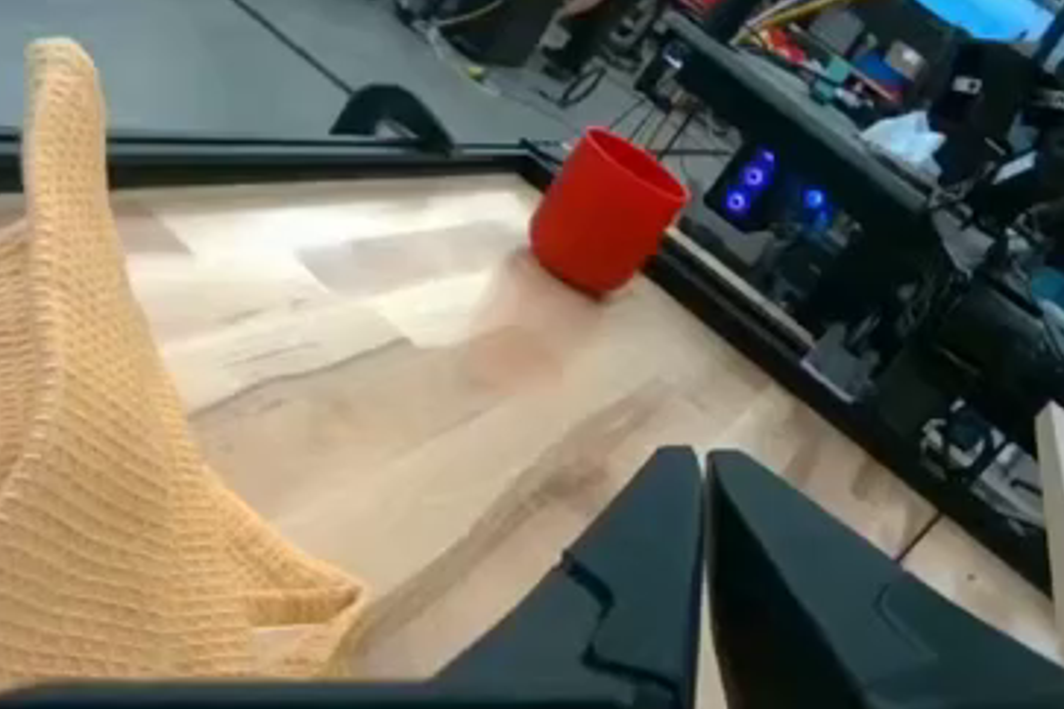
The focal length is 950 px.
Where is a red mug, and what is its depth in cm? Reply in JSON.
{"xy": [614, 200], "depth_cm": 62.7}
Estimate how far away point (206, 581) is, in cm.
21.8
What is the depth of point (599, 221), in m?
0.63
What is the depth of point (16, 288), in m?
0.22
